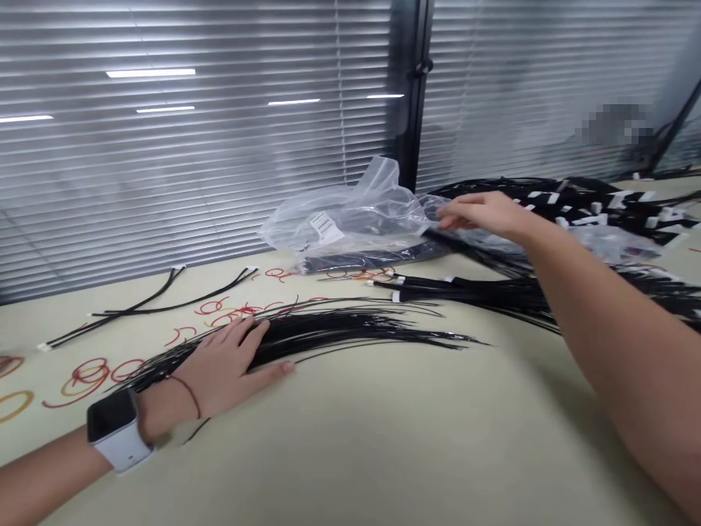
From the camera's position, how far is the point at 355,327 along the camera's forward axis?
0.309 m

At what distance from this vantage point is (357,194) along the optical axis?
446 mm

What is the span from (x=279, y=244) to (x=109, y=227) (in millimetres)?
380

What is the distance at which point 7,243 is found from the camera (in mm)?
329

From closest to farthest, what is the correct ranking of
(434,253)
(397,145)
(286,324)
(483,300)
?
(286,324)
(483,300)
(434,253)
(397,145)

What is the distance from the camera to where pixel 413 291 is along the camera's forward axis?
15.50 inches

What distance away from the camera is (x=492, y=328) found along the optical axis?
32.7 cm

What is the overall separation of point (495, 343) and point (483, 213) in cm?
18.5

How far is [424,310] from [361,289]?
0.300 ft

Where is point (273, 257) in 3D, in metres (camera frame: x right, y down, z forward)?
(-0.166, -0.015, 0.514)

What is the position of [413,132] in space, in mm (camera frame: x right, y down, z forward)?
(135, -399, 630)

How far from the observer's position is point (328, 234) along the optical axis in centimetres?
45.7

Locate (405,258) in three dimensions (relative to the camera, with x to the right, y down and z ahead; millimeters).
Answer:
(89, -11, 477)

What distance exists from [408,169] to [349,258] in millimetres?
398

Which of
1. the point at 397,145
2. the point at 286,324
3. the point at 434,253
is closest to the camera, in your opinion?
the point at 286,324

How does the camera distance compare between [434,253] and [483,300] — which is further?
[434,253]

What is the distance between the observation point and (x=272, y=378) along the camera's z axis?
0.230m

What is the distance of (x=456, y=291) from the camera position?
1.298 feet

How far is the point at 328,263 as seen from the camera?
46.7 cm

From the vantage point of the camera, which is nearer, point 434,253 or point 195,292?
point 195,292

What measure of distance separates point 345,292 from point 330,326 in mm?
96

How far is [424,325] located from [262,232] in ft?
1.139
